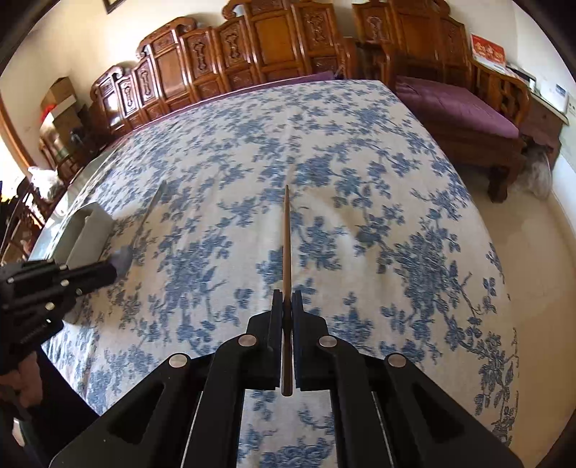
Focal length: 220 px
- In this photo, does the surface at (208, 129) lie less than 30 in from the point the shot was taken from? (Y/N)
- Y
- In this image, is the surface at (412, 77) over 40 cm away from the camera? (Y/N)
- Y
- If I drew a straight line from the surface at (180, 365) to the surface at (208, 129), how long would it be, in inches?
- about 19.7 in
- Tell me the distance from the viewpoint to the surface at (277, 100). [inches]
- about 18.2 in
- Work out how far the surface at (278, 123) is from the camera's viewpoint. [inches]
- about 14.7 in
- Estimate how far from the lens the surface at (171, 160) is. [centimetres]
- about 38.4 cm
